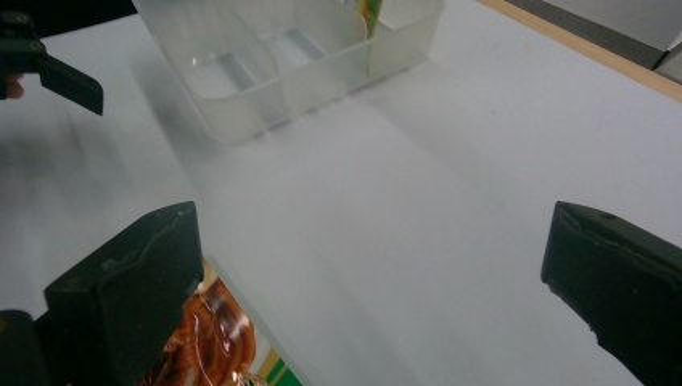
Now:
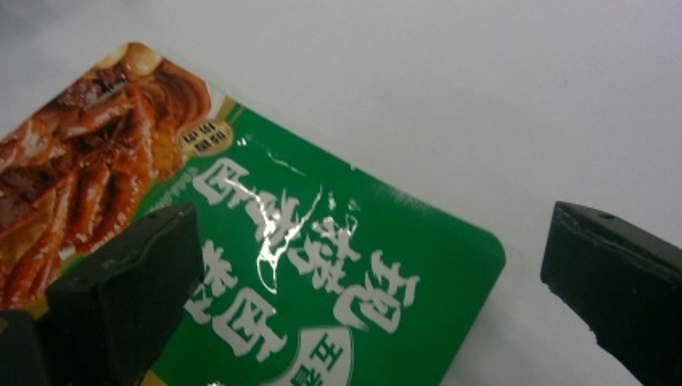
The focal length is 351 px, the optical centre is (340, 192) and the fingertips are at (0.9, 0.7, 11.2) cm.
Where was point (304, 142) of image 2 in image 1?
out of view
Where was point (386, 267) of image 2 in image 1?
out of view
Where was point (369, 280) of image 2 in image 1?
out of view
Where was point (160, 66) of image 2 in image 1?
[213, 287]
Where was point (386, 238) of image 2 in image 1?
out of view
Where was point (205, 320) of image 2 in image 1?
out of view
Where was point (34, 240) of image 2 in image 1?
out of view
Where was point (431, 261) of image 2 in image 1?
out of view
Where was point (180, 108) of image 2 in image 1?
[225, 354]
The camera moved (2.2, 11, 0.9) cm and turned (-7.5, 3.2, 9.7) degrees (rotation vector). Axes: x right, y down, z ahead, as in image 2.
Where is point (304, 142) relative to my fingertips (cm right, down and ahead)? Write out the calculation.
In image 1: out of view, so can't triangulate
Depth ≈ 15.9 cm
Right of the camera = (x - centre x) × depth / focal length = (304 - 340) × 15.9 / 351 = -1.6 cm
Down from the camera = (y - centre y) × depth / focal length = (142 - 192) × 15.9 / 351 = -2.3 cm
From the fingertips = (right, down, depth) - fingertips = (-1.6, -2.3, 15.9) - (0.9, 0.7, 11.2) = (-2.5, -3.0, 4.7) cm
Would the fingertips close on that exact spot? no
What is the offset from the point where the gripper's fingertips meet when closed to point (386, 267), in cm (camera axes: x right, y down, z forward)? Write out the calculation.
In image 1: out of view, so can't triangulate
Depth ≈ 12.7 cm
Right of the camera = (x - centre x) × depth / focal length = (386 - 340) × 12.7 / 351 = 1.7 cm
Down from the camera = (y - centre y) × depth / focal length = (267 - 192) × 12.7 / 351 = 2.7 cm
From the fingertips = (right, down, depth) - fingertips = (1.7, 2.7, 12.7) - (0.9, 0.7, 11.2) = (0.8, 2.0, 1.5) cm
Would the fingertips close on that exact spot? no
